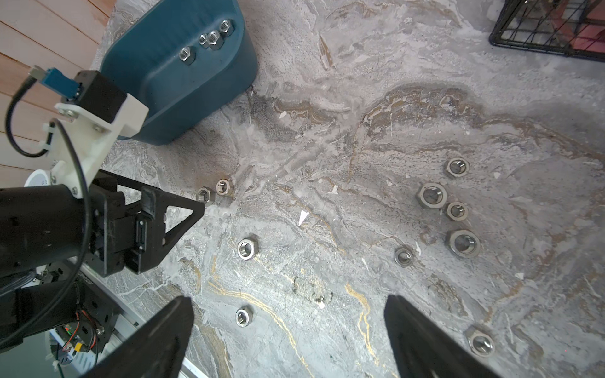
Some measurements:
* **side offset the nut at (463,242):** Right by 0.168 m.
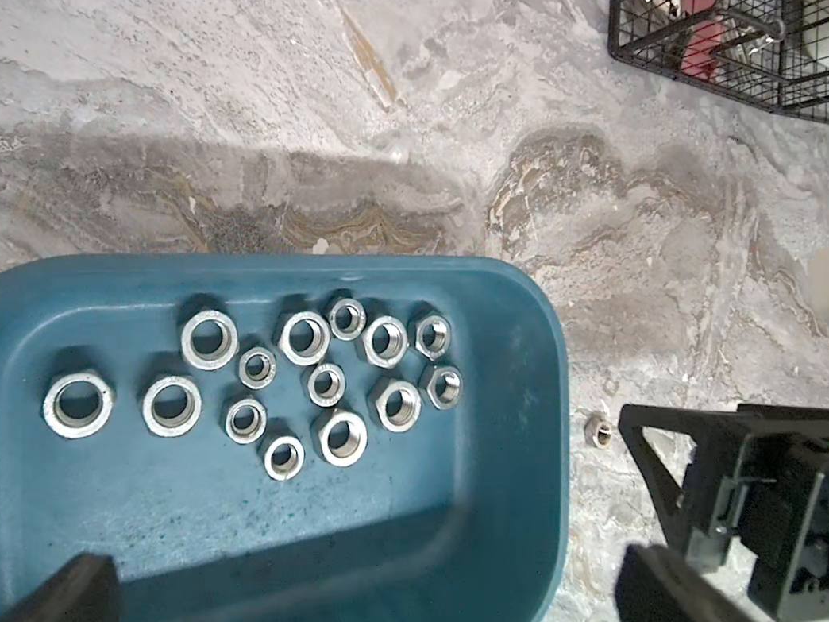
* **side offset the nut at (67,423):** Left by 0.115 m.
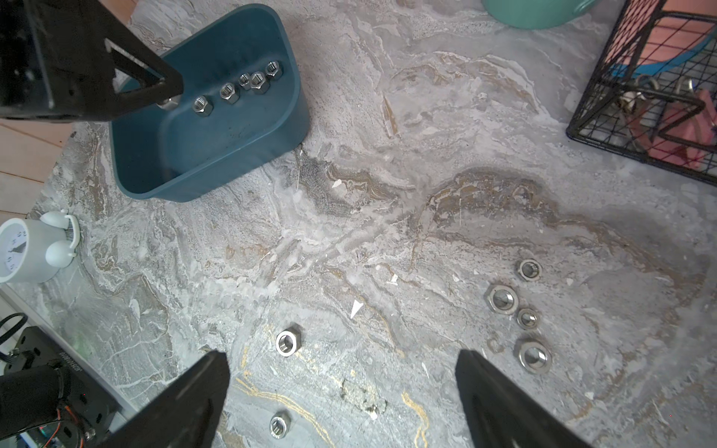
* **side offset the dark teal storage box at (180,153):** Left by 0.238 m.
